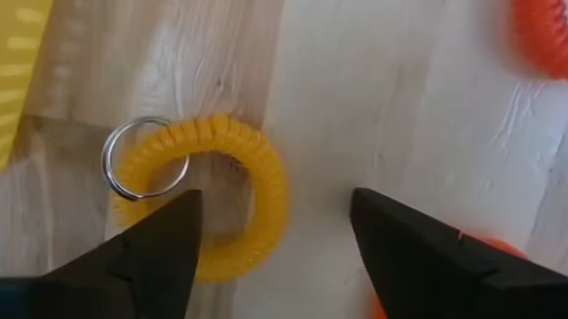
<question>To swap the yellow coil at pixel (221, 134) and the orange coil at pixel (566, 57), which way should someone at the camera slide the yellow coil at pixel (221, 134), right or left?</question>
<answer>right</answer>
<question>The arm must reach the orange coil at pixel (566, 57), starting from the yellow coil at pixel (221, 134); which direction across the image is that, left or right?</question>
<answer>right</answer>
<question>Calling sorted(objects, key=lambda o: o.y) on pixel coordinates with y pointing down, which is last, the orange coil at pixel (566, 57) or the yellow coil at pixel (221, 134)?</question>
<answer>the yellow coil</answer>
